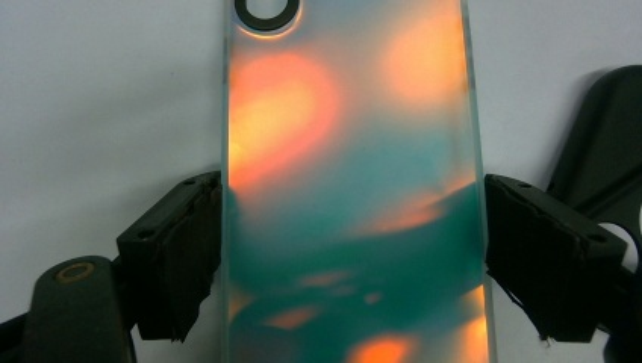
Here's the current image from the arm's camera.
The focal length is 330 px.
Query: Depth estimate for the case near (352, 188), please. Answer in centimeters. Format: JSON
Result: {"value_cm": 8.3}
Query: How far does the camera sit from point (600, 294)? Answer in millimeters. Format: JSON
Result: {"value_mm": 60}
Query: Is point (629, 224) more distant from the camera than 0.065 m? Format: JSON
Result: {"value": true}
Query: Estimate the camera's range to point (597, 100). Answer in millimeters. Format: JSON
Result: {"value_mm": 96}
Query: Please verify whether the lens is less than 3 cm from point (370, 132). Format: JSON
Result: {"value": false}
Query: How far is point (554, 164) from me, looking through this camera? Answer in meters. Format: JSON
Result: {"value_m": 0.099}
